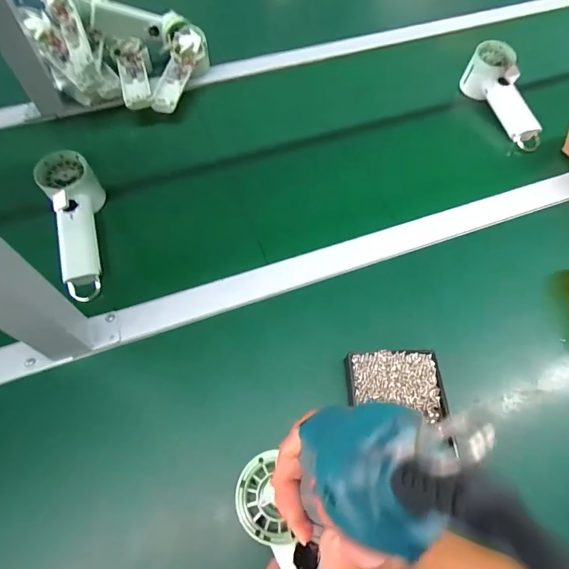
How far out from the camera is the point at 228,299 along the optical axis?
424 mm

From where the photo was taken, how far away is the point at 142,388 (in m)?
0.416

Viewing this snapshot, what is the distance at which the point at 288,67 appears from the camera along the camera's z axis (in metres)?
0.779

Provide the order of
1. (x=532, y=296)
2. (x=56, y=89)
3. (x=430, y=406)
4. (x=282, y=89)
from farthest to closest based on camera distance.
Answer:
(x=282, y=89) > (x=56, y=89) > (x=532, y=296) > (x=430, y=406)

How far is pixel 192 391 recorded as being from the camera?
45.8 centimetres

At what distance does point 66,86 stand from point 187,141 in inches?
7.90

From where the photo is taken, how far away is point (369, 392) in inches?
14.22

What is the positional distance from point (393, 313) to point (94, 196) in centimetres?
40.9

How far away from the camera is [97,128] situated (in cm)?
67.0

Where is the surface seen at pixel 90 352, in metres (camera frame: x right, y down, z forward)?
(-0.209, 0.073, 0.401)

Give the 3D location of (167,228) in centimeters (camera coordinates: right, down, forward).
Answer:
(-18.2, -8.7, 57.9)

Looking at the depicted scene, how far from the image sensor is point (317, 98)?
0.821m

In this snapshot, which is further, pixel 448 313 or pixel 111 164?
pixel 111 164

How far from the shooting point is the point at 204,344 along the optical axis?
43.8 centimetres

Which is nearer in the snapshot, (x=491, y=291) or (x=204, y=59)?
(x=491, y=291)

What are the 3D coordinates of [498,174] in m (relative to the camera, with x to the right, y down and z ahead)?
(0.360, -0.185, 0.626)

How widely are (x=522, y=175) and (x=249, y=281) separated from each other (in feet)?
1.640

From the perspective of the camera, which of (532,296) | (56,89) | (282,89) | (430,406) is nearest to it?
(430,406)

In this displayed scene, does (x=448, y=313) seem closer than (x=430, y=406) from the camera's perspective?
No

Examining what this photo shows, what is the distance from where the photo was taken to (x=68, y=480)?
1.295ft

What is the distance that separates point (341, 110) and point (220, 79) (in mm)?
297

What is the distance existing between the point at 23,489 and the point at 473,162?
768 mm

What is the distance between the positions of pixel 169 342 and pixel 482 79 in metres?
0.631
